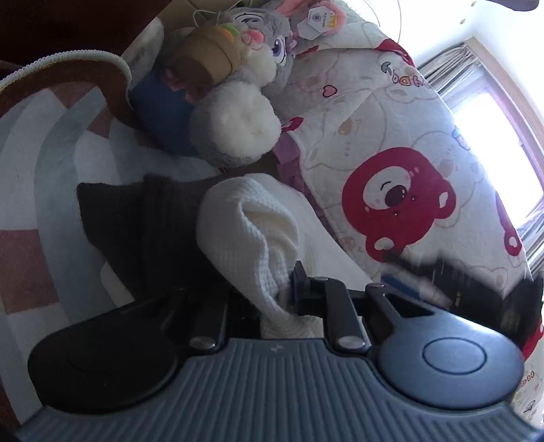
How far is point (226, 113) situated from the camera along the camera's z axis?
293mm

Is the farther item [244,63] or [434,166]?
[434,166]

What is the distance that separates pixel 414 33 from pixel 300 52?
1.923 m

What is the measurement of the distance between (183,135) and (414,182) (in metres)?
0.450

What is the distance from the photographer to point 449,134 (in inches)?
18.55

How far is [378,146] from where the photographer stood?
49.3cm

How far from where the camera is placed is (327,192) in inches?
20.66

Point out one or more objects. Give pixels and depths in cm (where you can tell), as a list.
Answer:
- grey plush rabbit (238, 102): 29.8 cm
- dark brown garment (136, 224)
- striped rug (41, 190)
- white waffle-knit garment (248, 231)

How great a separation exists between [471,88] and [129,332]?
275.1 centimetres

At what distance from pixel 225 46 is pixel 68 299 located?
1.099ft

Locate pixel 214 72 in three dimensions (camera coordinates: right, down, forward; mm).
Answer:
(-79, -180, 290)

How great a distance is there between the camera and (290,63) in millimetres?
449

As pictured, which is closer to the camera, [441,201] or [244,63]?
[244,63]

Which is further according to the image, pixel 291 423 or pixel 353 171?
pixel 353 171

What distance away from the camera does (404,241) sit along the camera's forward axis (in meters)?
0.473

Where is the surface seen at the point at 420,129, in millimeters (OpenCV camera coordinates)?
(325, -181, 480)

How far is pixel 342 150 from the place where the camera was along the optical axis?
1.688 feet

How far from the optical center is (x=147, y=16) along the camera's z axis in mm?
160
